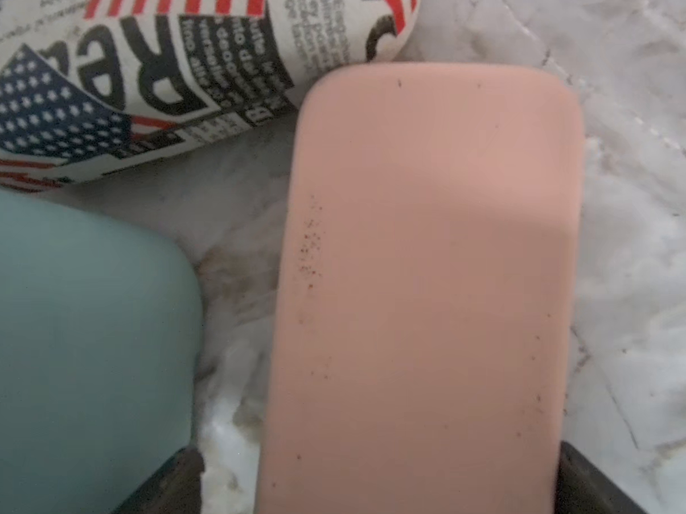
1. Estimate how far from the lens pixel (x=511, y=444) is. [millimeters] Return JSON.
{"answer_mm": 79}
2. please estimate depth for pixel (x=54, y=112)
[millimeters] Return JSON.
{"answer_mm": 111}
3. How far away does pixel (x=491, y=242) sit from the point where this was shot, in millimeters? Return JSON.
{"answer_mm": 82}
